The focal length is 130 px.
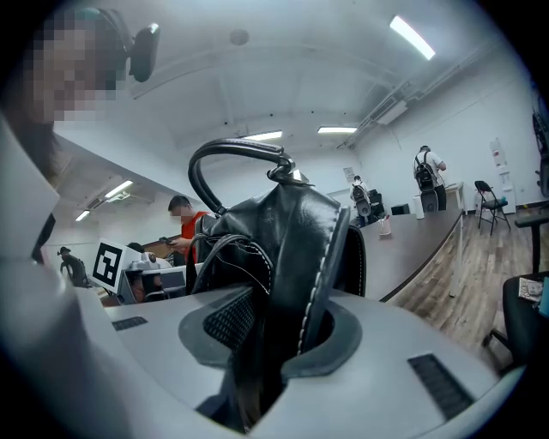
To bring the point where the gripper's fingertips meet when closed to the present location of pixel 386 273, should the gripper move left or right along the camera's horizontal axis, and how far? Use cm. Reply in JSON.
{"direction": "right", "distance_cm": 43.1}

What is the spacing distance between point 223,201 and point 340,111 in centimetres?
439.7

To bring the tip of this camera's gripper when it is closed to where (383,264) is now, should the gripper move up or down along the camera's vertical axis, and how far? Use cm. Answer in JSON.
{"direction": "down", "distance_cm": 15.1}

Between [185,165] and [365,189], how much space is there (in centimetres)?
494.2

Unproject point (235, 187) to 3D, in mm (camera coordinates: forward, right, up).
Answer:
(3989, -1223, 952)

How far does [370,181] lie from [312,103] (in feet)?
11.310

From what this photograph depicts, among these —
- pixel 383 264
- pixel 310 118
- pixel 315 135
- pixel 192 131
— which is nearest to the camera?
pixel 383 264

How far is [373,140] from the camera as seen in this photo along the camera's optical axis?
3.416 m

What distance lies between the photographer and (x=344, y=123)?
3.278 metres

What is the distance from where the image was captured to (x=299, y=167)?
13.848 feet

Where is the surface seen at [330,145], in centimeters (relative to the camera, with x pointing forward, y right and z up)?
(423.4, 211.4, 267.3)

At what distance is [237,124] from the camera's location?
2.681 metres

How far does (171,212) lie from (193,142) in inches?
106.97

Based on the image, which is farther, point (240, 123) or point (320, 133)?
point (320, 133)

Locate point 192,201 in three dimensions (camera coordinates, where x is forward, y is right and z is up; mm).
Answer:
(3336, -2317, 459)

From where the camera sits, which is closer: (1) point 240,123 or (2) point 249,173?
(1) point 240,123

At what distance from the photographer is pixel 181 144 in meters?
2.607

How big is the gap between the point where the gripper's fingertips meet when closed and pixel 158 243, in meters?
4.649

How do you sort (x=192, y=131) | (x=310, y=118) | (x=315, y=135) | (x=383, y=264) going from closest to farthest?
(x=383, y=264) → (x=192, y=131) → (x=310, y=118) → (x=315, y=135)

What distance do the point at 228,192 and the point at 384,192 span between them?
527.1 cm

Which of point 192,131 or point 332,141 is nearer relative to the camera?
point 192,131

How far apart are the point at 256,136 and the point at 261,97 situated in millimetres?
868

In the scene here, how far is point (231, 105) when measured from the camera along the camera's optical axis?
2.128 metres

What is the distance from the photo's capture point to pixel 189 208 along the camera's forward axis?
1136mm

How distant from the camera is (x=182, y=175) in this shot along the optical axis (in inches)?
107.78

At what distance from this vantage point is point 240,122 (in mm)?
2639

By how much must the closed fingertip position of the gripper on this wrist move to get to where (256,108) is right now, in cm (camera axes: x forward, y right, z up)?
(226.4, -38.7, 247.2)
